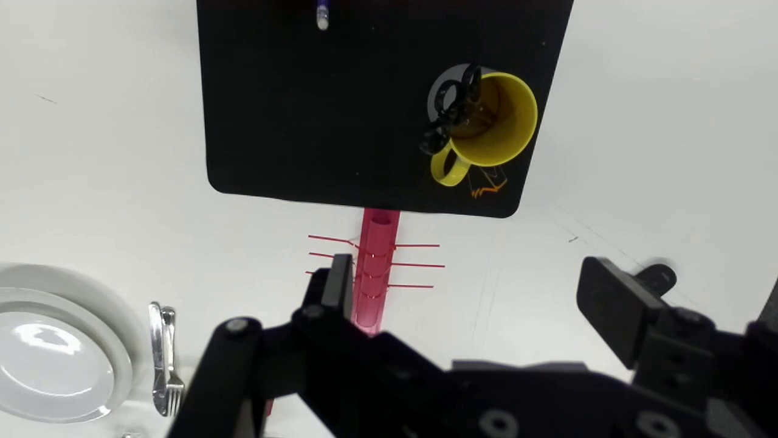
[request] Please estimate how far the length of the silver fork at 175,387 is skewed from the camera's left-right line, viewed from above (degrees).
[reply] 81
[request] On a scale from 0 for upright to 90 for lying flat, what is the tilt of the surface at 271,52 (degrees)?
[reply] 89
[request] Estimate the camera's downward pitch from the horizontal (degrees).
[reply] 65
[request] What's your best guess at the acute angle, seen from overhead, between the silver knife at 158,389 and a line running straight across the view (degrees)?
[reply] 79
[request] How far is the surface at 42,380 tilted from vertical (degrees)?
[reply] 89
